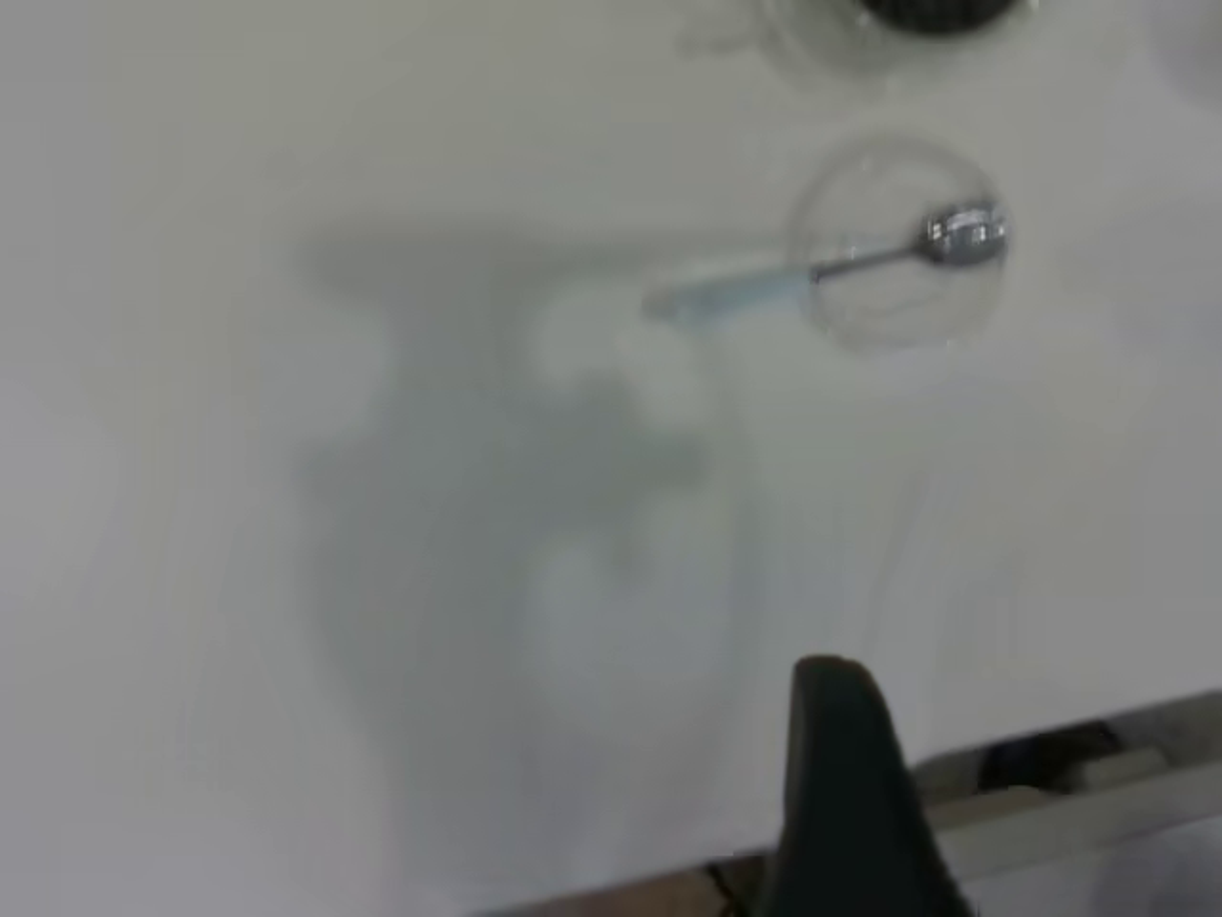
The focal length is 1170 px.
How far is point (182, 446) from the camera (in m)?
0.472
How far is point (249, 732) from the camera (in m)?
0.492
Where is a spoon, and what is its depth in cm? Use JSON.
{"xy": [961, 237], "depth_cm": 48.1}
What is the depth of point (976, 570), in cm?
50.5
